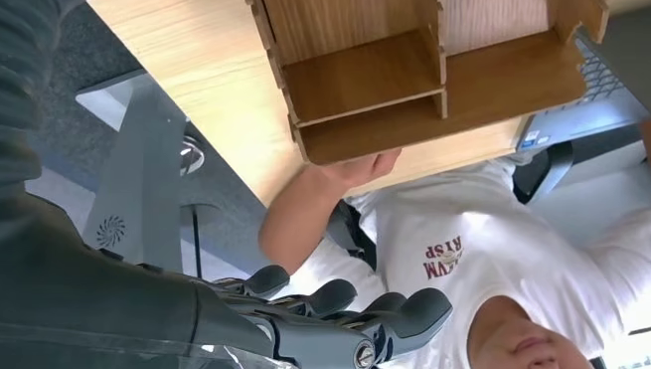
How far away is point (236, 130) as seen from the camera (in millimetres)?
472

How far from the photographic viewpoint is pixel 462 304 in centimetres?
75.8

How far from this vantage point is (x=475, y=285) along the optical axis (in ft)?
2.523

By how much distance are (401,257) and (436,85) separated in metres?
0.597

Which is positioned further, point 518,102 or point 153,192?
point 153,192

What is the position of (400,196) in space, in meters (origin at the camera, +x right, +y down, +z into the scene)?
(0.160, 0.026, 0.922)

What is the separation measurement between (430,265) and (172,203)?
33.26 inches

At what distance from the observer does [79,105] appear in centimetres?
142.8

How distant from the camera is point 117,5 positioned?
1.018 ft

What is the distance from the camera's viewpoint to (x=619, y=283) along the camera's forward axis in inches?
28.61

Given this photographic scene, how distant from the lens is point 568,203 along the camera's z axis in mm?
3084

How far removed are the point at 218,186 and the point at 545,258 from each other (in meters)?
1.614

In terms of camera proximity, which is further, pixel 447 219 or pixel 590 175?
pixel 590 175

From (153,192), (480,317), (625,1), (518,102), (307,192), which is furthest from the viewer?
(153,192)

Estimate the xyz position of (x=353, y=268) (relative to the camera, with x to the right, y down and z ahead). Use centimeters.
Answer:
(5.0, 14.9, 75.8)

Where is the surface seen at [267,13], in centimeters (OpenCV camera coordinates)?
(-3.6, -10.8, 27.4)

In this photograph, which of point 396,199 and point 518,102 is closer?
point 518,102

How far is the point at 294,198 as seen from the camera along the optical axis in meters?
0.550

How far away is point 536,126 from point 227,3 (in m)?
0.442

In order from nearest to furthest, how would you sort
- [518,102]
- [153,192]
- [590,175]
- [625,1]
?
[518,102], [625,1], [153,192], [590,175]

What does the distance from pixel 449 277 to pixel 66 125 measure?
4.569 feet

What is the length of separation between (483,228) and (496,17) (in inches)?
23.02

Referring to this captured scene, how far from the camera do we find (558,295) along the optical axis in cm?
74.7
